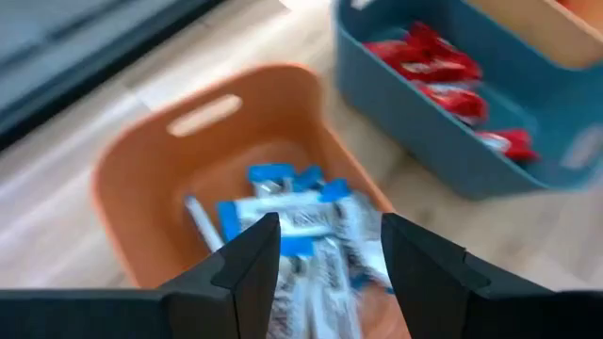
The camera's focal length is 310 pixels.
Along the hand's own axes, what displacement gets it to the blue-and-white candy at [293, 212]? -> Left: 1.8 centimeters, then down: 4.0 centimeters, then forward: 8.8 centimeters
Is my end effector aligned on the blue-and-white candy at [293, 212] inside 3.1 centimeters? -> No
